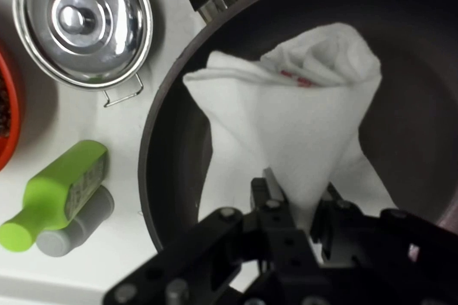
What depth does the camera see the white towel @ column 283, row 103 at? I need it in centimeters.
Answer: Approx. 14.2 centimeters.
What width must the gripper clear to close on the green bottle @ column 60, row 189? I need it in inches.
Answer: Approx. 1.7 inches.
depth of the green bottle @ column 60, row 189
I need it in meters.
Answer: Approx. 0.220 meters.
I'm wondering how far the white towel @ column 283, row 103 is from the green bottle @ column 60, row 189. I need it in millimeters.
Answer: Approx. 170 millimeters.
